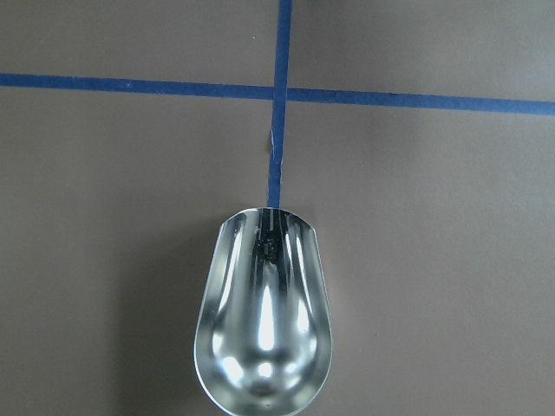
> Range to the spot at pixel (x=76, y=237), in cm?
Around 32.0 centimetres.
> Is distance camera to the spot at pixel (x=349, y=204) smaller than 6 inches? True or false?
False.
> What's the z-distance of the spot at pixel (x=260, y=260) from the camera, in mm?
Roughly 303 millimetres.
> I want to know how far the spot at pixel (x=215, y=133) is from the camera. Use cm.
The spot at pixel (x=215, y=133) sits about 31.5 centimetres away.
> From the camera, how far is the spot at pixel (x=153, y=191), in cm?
Estimated at 31.8 centimetres.
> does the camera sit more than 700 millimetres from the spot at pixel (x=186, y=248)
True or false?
False.
